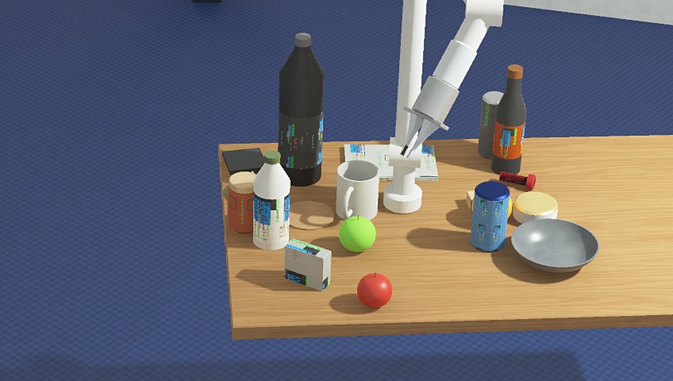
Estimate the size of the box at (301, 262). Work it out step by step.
True size ~ 8.6 cm
Opposite edges: (285, 257), (329, 272)
Apparent size = sqrt((329 - 285)**2 + (272 - 257)**2) = 46 px
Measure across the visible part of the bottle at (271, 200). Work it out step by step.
True size ~ 6.6 cm
Opposite edges: (253, 200), (289, 200)
Apparent size = 289 - 253 = 36 px
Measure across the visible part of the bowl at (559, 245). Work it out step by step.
True size ~ 16.2 cm
Opposite edges: (511, 242), (598, 248)
Apparent size = sqrt((598 - 511)**2 + (248 - 242)**2) = 87 px
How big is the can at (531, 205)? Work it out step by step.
True size ~ 8.7 cm
Opposite edges: (513, 209), (556, 202)
Apparent size = sqrt((556 - 513)**2 + (209 - 202)**2) = 44 px
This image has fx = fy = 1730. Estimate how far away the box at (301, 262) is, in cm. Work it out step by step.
Distance = focal length * true size / apparent size = 1730 * 8.6 / 46 = 323.4 cm
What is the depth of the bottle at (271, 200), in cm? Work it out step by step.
Distance = focal length * true size / apparent size = 1730 * 6.6 / 36 = 317.2 cm
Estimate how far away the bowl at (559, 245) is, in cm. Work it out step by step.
Distance = focal length * true size / apparent size = 1730 * 16.2 / 87 = 322.1 cm
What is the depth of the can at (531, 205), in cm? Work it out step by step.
Distance = focal length * true size / apparent size = 1730 * 8.7 / 44 = 342.1 cm
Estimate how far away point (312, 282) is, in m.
3.135
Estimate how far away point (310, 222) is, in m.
3.319
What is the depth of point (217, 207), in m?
5.100
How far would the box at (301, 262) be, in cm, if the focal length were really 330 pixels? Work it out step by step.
Distance = focal length * true size / apparent size = 330 * 8.6 / 46 = 61.7 cm
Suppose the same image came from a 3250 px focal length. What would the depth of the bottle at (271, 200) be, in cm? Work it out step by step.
Distance = focal length * true size / apparent size = 3250 * 6.6 / 36 = 595.8 cm
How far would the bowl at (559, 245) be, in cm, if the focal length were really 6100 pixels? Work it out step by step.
Distance = focal length * true size / apparent size = 6100 * 16.2 / 87 = 1135.9 cm
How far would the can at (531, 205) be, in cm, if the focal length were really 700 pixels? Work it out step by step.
Distance = focal length * true size / apparent size = 700 * 8.7 / 44 = 138.4 cm
